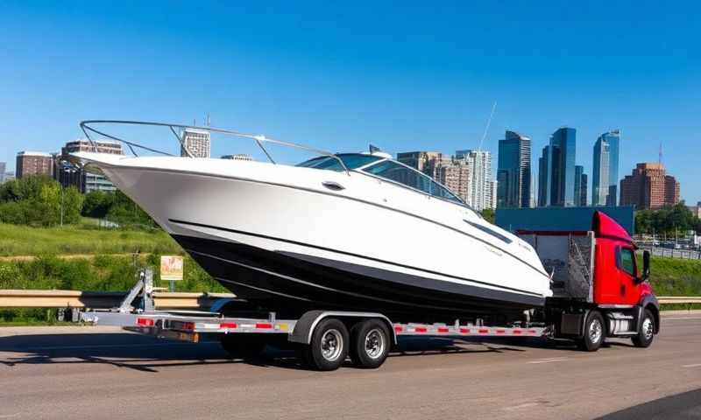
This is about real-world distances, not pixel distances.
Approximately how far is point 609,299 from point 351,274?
7.62 m

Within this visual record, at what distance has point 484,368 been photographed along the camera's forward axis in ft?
42.9

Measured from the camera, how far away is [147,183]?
11008 mm

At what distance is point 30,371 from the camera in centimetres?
1067

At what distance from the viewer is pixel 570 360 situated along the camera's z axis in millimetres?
14922

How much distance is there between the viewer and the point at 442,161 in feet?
57.3

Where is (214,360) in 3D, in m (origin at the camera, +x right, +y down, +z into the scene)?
(-2.20, 2.43, 12.84)

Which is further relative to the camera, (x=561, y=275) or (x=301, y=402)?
(x=561, y=275)

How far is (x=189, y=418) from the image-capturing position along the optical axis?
791 cm

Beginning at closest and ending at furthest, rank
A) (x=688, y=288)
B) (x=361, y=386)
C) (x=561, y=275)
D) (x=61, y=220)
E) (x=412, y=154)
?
(x=361, y=386)
(x=412, y=154)
(x=561, y=275)
(x=688, y=288)
(x=61, y=220)

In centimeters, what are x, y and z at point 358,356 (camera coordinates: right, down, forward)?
(13, 222, 1205)

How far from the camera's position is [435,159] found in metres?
16.4

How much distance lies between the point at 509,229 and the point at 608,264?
89.6 inches

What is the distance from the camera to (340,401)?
9.24m

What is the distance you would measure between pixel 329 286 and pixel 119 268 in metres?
17.6

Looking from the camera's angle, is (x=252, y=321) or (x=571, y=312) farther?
(x=571, y=312)

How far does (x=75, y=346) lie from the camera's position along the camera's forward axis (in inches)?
545

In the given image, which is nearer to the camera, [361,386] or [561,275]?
[361,386]

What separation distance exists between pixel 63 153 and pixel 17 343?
4.36m

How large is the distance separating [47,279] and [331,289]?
1490 cm

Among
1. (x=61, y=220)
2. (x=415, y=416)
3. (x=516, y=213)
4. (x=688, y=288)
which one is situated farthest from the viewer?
(x=61, y=220)

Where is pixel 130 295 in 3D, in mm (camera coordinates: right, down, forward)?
(-3214, 1251, 11641)

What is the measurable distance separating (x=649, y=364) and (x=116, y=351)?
950cm
